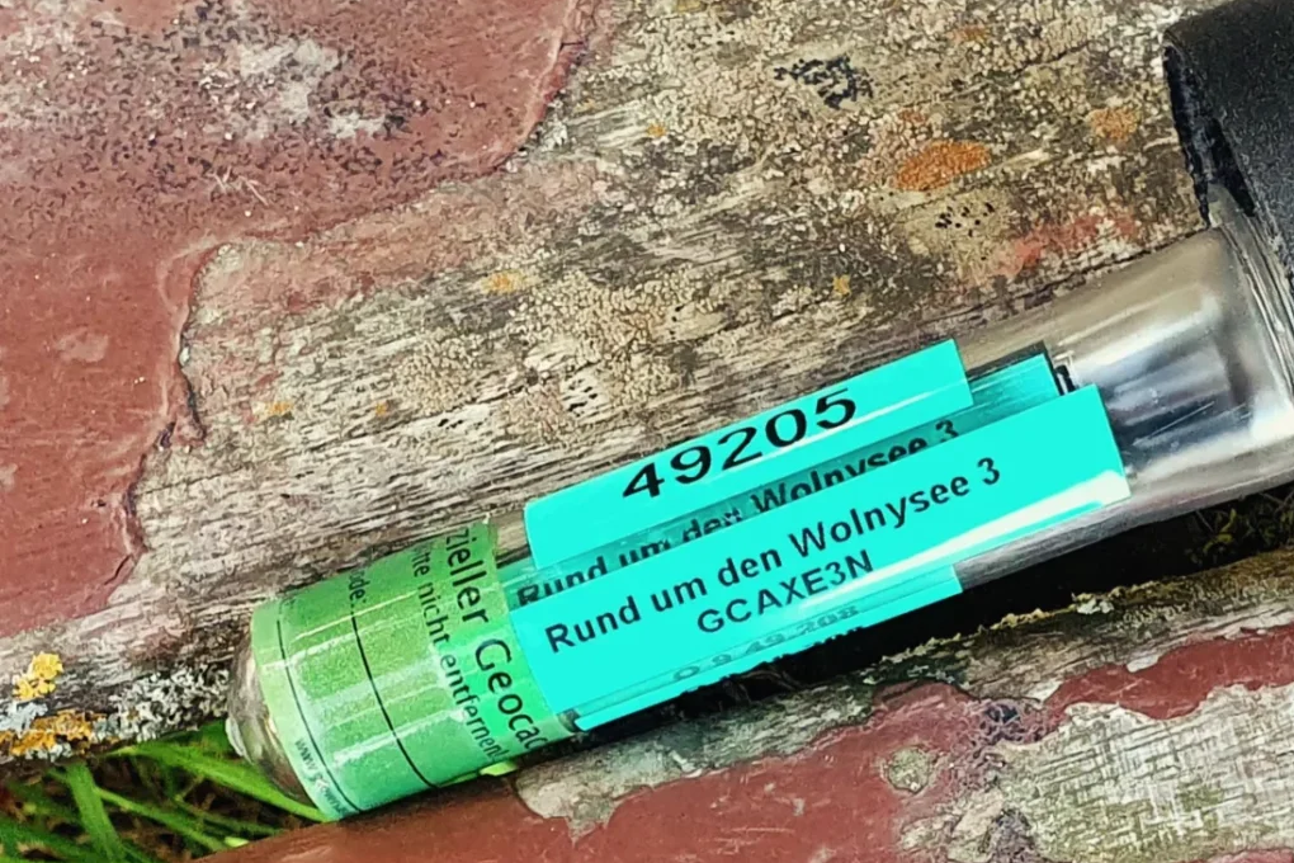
* **the turquoise label at x=818, y=561 physical width:** 0.013 metres
* **the turquoise label at x=818, y=561 length estimate:** 0.058 metres
* **true distance the geocache container at x=1045, y=429 to the clear plastic tube at x=1105, y=342:** 0.017 metres
* **distance from camera to the clear plastic tube:** 0.228 metres
